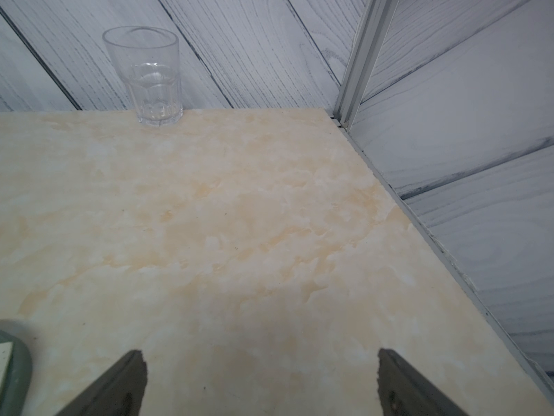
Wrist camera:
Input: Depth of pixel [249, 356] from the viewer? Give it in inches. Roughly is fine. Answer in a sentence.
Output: The z-distance from the camera to pixel [249, 356] is 6in.
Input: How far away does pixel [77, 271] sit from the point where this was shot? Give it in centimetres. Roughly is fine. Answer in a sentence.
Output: In this image, the depth of pixel [77, 271] is roughly 17cm.
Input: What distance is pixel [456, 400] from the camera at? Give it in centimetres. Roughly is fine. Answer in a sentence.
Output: From where the picture was taken, pixel [456, 400] is about 16cm away.
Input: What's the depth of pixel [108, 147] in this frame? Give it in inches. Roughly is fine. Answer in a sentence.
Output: Looking through the camera, pixel [108, 147] is about 11in away.
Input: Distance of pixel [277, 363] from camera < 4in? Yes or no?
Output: no
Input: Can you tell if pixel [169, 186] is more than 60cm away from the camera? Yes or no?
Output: no
